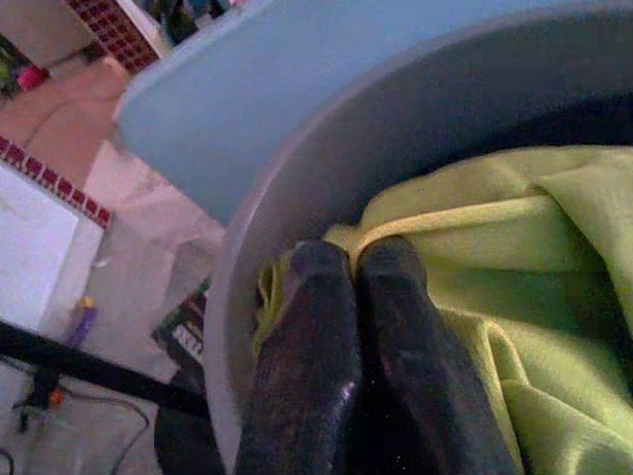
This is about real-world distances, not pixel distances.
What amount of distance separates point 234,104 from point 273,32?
2.31 inches

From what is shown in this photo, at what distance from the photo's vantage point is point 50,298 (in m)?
1.169

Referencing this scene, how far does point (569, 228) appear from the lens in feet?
0.338

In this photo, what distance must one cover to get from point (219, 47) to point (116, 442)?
955 millimetres

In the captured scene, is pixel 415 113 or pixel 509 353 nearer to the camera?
pixel 509 353

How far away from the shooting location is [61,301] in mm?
1192

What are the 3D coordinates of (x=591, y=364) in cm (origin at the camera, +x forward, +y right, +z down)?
(9.6, 6.5, 3.0)

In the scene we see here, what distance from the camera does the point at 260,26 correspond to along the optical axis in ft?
0.925

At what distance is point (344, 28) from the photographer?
0.288 m

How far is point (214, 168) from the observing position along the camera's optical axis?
34.5cm

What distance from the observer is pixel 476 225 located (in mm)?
102

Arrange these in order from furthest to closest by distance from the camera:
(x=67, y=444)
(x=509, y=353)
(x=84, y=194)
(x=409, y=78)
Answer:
(x=84, y=194) > (x=67, y=444) > (x=409, y=78) > (x=509, y=353)

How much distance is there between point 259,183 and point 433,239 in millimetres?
188

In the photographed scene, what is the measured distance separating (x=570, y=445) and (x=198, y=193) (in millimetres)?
333

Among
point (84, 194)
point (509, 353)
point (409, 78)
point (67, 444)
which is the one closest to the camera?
point (509, 353)

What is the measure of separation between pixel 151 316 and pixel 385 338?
1.135 m

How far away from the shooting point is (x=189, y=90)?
0.989 feet

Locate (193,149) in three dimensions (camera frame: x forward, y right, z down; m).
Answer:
(0.331, -0.098, -0.070)

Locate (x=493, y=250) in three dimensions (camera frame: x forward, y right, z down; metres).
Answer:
(0.104, 0.045, 0.003)

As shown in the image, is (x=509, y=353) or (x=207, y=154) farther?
(x=207, y=154)

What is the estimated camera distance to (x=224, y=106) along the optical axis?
12.26 inches

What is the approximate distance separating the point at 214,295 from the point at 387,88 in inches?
7.18
